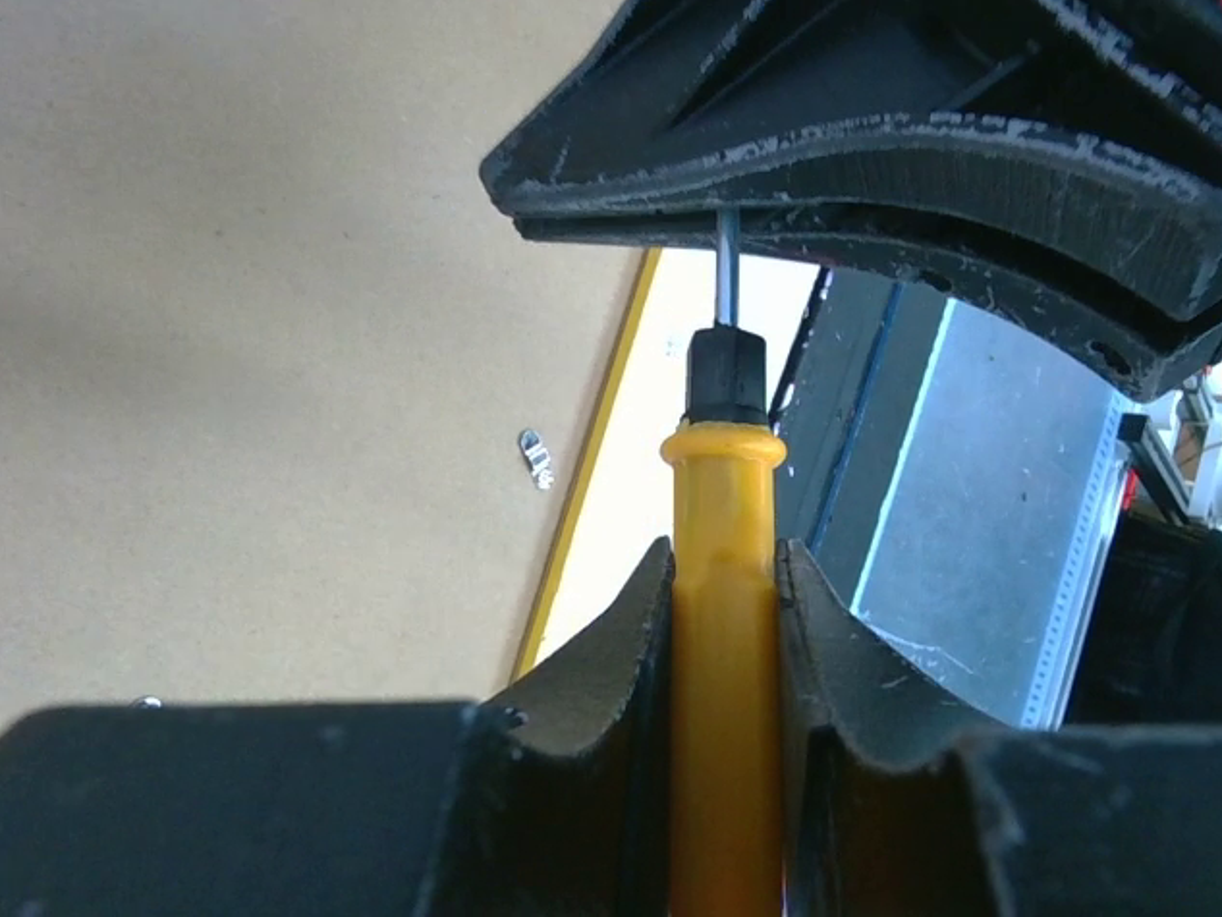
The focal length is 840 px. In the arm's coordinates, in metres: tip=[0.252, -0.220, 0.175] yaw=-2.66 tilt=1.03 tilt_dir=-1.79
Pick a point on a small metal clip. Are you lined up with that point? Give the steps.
Small metal clip: at (533, 448)
Where the gripper would land if lowered vertically: (361, 462)
Gap right in the image: about 0.064 m
Gap up in the image: about -0.003 m
Image right, in the arm's axes = (cos(yaw), sin(yaw)) = (cos(-2.66), sin(-2.66)) = (-0.886, -0.463)
Image up, in the arm's axes = (-sin(yaw), cos(yaw)) = (0.463, -0.886)
Move = gap right * image right + gap up * image up = 0.064 * (-0.886, -0.463) + (-0.003) * (0.463, -0.886) = (-0.058, -0.027) m
New position = tip + move = (0.252, -0.220) + (-0.058, -0.027) = (0.194, -0.247) m
Distance to move = sqrt((-0.058)^2 + (-0.027)^2) = 0.064 m
Lined up (within 0.02 m)? 0.064 >= 0.02, so no
